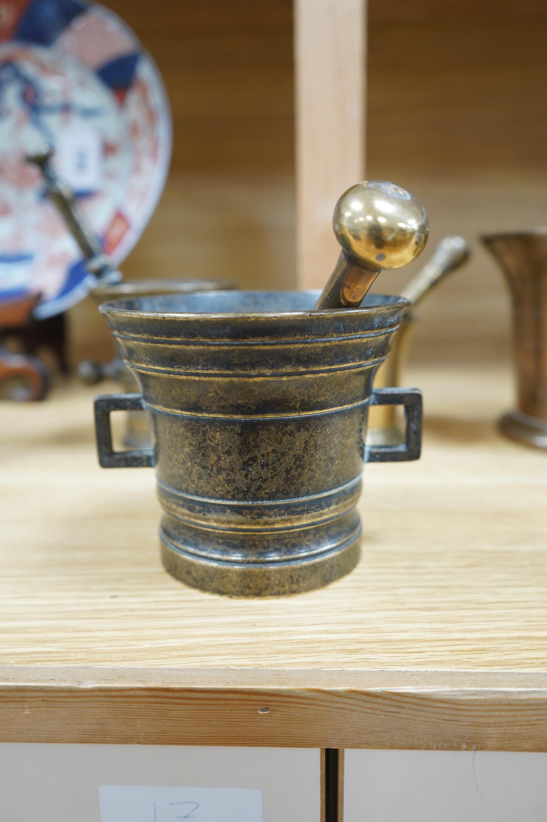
How far apart, point to point, are the bronze mortar @ <256, 429> and the spot at pixel <188, 182>, in inches?
about 16.9 inches
Please report the distance between the lens and the bronze mortar @ <256, 429>. [inches]
about 14.2 inches
Where along the depth axis is the white paper label @ <80, 157>, counting from the camera, in inches?
about 26.1 inches
